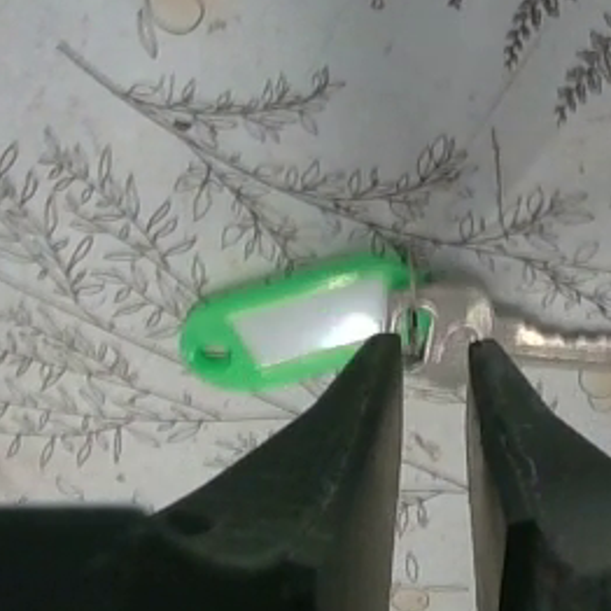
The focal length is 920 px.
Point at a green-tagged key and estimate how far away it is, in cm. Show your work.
Position in the image: (292, 327)
Edge pixels: (183, 354), (392, 302)
Size in pixels = √((392 - 183)² + (354 - 302)²) = 215 px
Physical size ≈ 4.1 cm
Depth = focal length × physical size / size in pixels = 920 × 4.1 / 215 = 17.5 cm
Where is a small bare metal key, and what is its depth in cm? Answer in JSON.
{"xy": [462, 313], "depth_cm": 16.7}
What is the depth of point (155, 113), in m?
0.146
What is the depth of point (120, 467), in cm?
18.8
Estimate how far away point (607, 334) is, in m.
0.170
